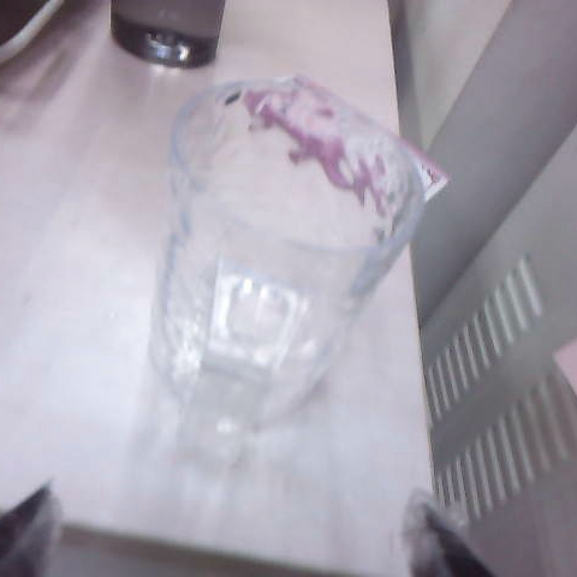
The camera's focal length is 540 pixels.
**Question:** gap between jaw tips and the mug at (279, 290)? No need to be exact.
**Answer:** Approximately 7 cm.

